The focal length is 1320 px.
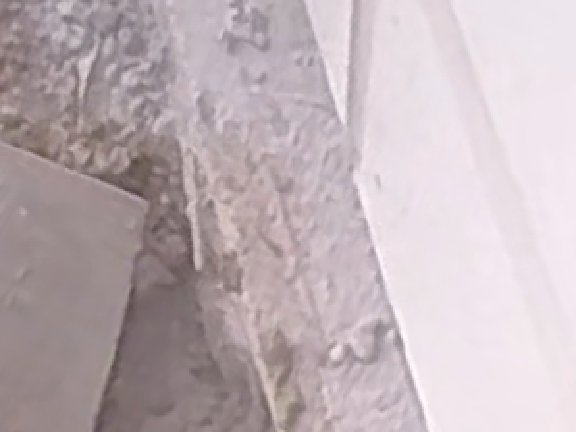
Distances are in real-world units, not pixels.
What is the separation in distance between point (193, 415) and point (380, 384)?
0.374 ft

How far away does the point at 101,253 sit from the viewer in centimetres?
57.3

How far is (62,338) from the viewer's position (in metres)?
0.560

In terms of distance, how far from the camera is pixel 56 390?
55.5 centimetres

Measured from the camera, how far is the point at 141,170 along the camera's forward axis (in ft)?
1.942

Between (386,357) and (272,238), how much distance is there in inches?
2.61

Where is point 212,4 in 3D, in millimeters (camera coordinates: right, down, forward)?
(-32, -90, 562)

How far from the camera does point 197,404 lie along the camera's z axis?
0.573m

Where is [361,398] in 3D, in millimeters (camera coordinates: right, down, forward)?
(27, 67, 488)

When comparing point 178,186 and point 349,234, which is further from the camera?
point 178,186

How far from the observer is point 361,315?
50.1 centimetres

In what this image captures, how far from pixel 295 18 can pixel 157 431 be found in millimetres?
187

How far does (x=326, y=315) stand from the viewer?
0.503 meters

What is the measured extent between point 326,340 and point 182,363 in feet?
0.338

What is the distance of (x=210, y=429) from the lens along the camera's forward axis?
56.9 centimetres

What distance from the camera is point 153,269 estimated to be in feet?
1.912

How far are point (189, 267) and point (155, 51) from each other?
0.336ft

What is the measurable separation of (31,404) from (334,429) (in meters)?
0.140

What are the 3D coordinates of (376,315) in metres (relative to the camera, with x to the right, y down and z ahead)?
(0.033, 0.038, 0.500)

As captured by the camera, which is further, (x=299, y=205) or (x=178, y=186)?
(x=178, y=186)
